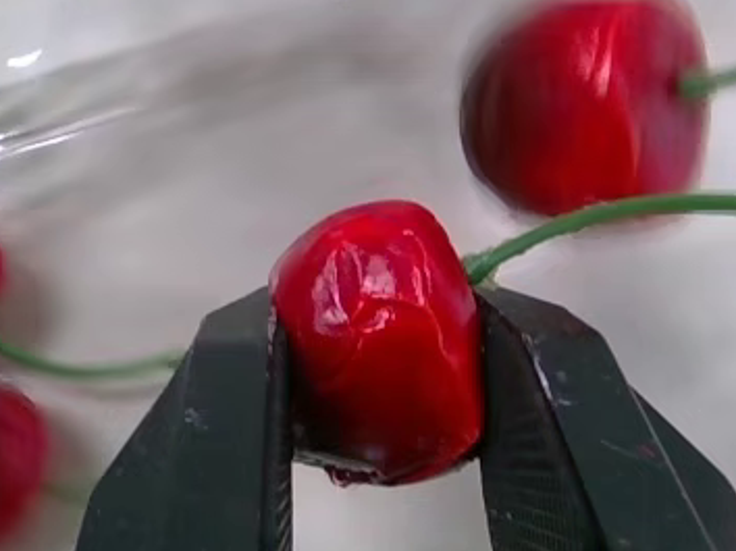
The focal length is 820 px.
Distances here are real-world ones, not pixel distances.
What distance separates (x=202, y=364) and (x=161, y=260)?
0.080m

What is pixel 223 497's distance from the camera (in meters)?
0.063

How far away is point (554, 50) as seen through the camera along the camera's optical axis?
0.303ft

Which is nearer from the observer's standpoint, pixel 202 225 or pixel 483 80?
pixel 483 80

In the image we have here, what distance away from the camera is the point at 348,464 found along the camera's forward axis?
8.6 cm

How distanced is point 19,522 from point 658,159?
0.379 feet

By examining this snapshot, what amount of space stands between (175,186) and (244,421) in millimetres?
93

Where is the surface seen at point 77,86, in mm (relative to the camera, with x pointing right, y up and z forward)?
(-57, 37, 154)

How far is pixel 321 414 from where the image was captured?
0.083 metres

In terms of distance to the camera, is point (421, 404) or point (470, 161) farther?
point (470, 161)

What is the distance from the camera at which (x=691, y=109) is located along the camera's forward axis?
103mm

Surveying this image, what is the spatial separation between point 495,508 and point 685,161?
1.93 inches

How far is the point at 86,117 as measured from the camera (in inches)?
6.08

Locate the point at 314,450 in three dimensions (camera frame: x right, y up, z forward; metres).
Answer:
(-0.006, -0.018, 0.087)

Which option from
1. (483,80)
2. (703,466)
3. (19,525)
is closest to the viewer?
(703,466)

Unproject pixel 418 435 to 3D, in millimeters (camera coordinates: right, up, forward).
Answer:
(5, -16, 82)

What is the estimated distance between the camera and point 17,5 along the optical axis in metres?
0.154

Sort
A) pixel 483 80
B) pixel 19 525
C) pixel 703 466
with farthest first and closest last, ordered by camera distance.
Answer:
pixel 19 525
pixel 483 80
pixel 703 466

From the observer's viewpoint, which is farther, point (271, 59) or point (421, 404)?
point (271, 59)

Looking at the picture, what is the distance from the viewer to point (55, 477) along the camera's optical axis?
0.477 ft

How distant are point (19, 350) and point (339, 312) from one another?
0.092 meters

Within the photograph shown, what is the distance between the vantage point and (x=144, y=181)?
0.506 feet

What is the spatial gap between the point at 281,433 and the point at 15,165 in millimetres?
108
